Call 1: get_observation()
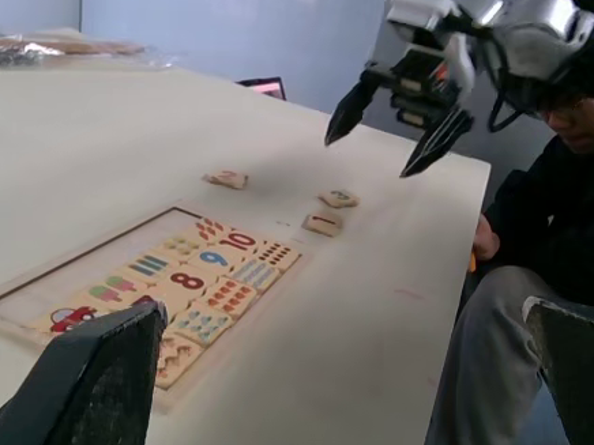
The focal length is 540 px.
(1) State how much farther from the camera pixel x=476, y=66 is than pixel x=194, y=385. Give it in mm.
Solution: 173
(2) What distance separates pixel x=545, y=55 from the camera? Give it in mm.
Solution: 398
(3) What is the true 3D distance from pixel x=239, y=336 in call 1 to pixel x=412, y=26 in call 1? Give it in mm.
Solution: 260
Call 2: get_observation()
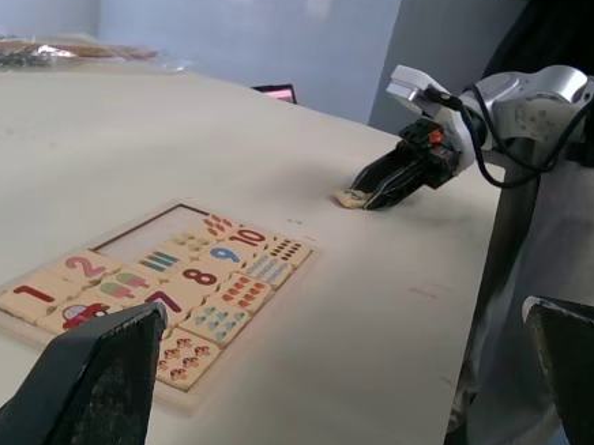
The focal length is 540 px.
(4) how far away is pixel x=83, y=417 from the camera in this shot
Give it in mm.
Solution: 64
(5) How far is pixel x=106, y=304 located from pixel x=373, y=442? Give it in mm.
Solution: 151
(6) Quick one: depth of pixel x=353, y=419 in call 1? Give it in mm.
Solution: 259
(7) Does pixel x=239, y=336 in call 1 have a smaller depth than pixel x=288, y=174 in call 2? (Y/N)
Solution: Y
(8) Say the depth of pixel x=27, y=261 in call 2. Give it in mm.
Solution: 300
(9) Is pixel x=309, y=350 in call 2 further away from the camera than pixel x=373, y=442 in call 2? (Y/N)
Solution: Y
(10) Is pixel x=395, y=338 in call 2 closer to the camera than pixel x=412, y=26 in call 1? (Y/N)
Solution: Y
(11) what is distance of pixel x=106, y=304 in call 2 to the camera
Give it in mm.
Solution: 277
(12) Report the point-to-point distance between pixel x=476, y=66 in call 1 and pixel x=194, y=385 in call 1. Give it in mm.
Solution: 325
